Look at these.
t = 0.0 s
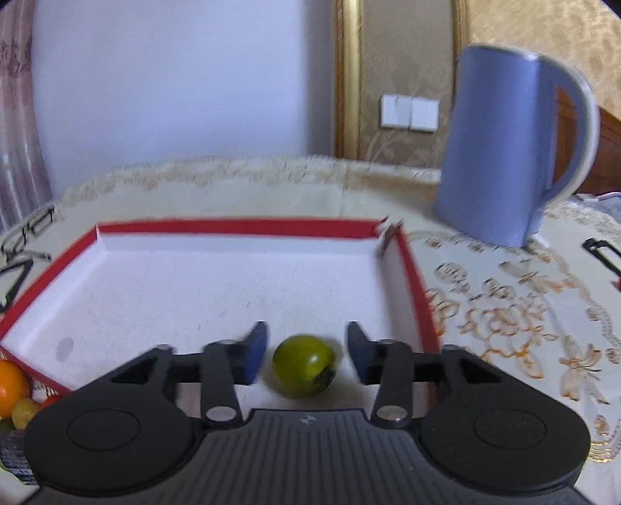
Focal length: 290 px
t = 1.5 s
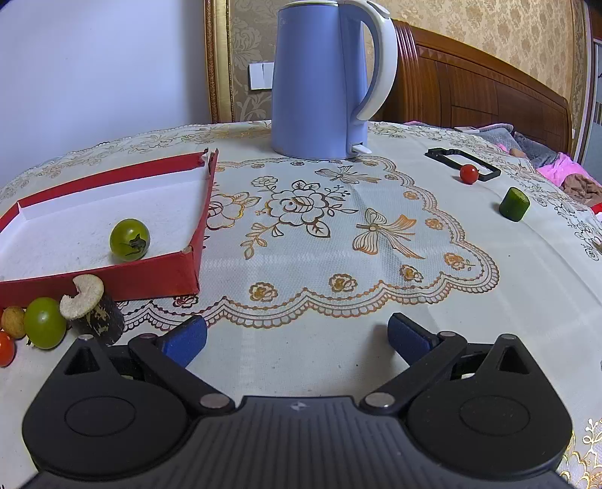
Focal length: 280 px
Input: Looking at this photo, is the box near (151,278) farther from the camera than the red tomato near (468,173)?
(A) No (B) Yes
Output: (A)
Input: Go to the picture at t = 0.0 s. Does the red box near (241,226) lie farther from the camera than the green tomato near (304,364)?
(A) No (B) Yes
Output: (B)
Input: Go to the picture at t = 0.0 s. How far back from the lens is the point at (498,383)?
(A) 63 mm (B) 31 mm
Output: (A)
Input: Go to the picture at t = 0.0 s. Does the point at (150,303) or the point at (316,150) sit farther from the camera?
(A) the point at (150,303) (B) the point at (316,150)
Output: (B)
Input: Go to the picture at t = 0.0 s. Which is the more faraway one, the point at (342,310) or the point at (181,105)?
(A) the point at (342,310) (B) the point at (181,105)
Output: (B)
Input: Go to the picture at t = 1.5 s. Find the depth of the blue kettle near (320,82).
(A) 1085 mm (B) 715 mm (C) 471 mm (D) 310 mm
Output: (D)
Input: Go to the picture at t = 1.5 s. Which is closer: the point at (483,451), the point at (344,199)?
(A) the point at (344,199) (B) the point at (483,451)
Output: (B)
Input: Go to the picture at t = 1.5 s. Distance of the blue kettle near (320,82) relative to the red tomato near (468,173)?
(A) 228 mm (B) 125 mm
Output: (A)
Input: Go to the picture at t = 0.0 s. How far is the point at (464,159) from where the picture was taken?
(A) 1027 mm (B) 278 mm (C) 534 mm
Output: (B)
